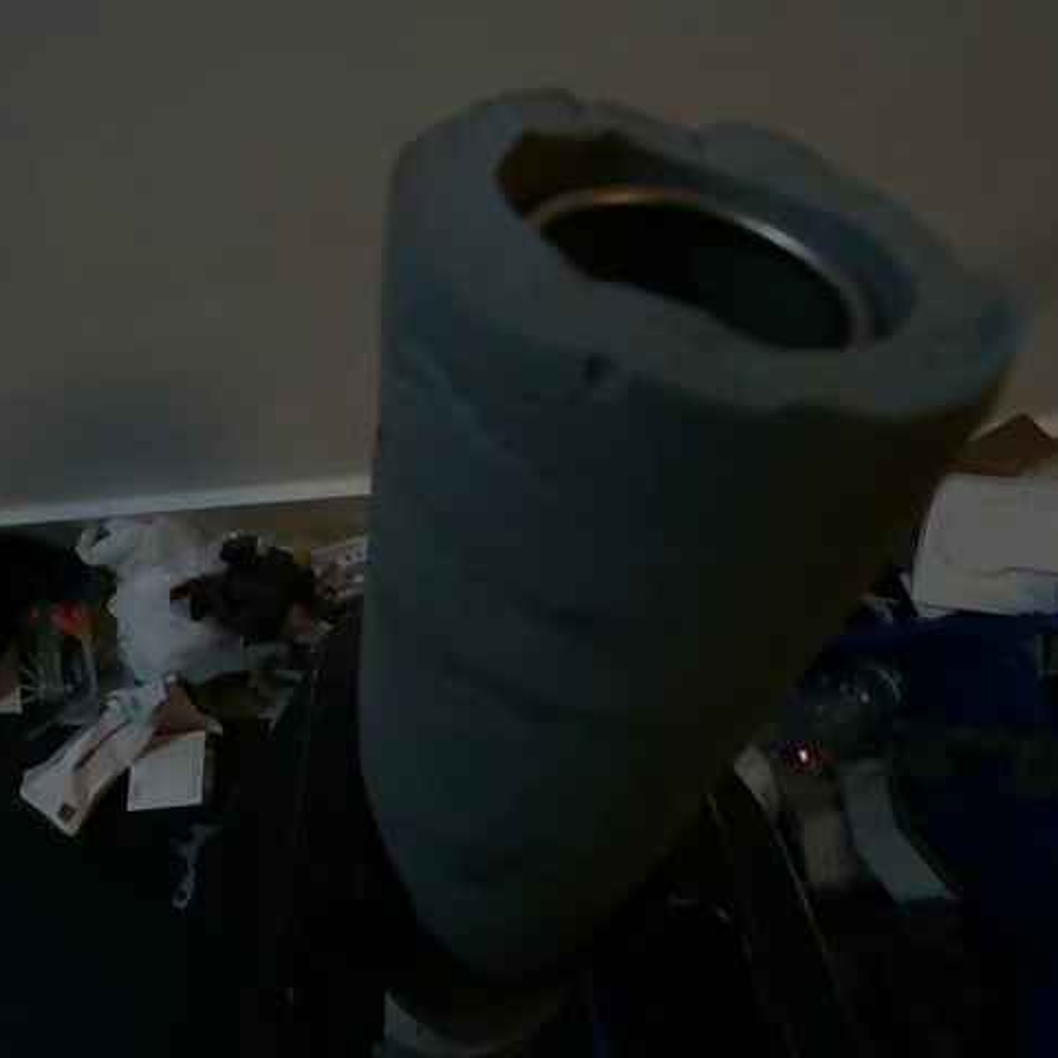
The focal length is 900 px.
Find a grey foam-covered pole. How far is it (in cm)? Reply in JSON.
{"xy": [682, 505], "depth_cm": 4.8}
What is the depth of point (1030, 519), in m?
0.610
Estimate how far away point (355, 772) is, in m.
0.067
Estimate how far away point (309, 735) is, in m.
0.070
